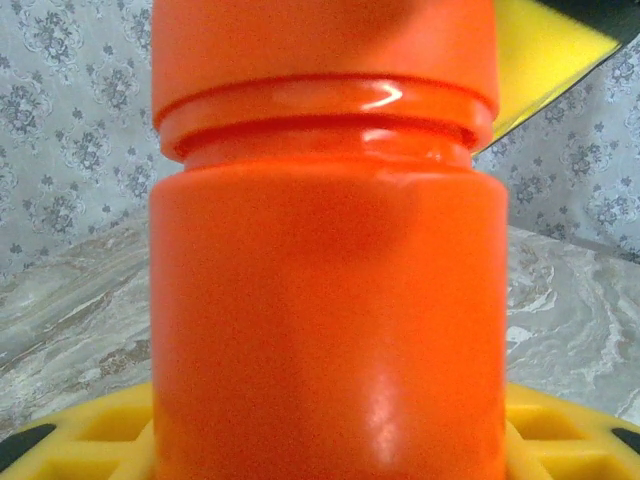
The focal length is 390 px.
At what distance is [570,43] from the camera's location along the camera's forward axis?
0.298ft

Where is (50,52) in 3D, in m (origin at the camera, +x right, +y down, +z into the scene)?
(-0.301, -0.206, 0.425)

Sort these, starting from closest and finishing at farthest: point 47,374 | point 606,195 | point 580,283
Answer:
point 47,374
point 580,283
point 606,195

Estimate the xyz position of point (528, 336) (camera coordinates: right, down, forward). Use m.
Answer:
(0.208, 0.098, 0.399)

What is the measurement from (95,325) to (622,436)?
1.394 ft

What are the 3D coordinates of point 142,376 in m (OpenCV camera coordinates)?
(-0.158, 0.118, 0.338)

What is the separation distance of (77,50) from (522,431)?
557 millimetres

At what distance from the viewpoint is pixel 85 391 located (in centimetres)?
32.2

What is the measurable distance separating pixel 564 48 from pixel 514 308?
394 millimetres

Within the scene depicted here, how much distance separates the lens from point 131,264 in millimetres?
464

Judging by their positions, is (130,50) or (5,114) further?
(130,50)

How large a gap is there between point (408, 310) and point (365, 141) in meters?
0.02

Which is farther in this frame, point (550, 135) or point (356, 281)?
point (550, 135)

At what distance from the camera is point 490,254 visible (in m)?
0.05

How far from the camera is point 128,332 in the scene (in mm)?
378

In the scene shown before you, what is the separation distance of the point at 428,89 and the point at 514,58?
55mm

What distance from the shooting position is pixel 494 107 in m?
0.06

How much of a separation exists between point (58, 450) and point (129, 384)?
1.036ft

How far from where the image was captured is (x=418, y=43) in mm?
49

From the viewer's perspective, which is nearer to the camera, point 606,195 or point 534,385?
point 534,385

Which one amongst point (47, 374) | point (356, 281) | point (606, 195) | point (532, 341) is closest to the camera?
point (356, 281)

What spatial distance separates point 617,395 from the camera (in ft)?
1.13

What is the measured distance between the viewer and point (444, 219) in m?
0.05
